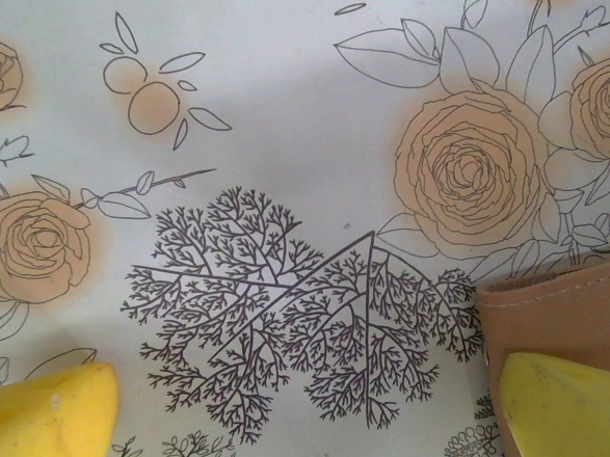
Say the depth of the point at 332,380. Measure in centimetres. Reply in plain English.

The distance between the lens and the point at 332,380 is 9.8 cm.

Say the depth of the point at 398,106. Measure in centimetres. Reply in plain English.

The distance between the lens and the point at 398,106 is 9.8 cm.

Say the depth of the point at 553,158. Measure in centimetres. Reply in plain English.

The distance between the lens and the point at 553,158 is 10.1 cm.

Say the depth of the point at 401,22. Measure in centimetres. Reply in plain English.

The distance between the lens and the point at 401,22 is 9.8 cm.

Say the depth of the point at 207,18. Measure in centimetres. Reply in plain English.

The distance between the lens and the point at 207,18 is 9.5 cm.

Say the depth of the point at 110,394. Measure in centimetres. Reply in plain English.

The distance between the lens and the point at 110,394 is 9.1 cm.

